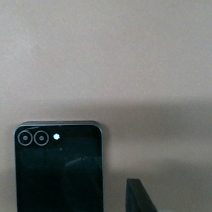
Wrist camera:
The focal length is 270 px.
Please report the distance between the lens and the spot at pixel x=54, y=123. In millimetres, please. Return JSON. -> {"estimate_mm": 220}
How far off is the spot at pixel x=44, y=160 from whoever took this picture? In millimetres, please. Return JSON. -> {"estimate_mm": 219}
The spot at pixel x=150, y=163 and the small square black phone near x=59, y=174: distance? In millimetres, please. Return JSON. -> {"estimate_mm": 77}
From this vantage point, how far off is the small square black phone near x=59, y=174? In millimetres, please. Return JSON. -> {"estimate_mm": 221}
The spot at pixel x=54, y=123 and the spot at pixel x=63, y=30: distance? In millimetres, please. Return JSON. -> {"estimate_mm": 79}
